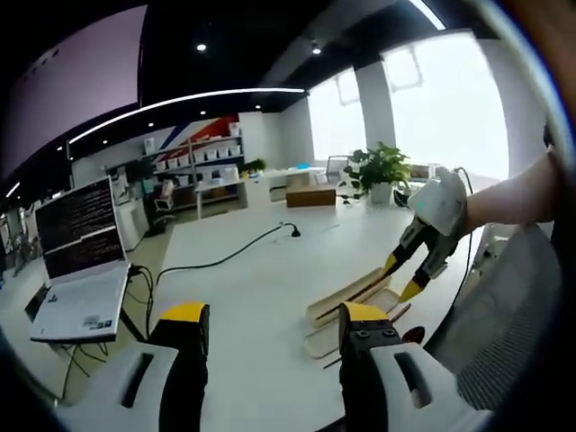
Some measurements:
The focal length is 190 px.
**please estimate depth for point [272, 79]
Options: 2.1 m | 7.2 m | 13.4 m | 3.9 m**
3.9 m

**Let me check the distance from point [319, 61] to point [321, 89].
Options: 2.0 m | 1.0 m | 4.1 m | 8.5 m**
1.0 m

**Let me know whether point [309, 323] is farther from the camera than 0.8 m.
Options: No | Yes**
No

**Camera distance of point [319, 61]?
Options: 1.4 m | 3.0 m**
3.0 m

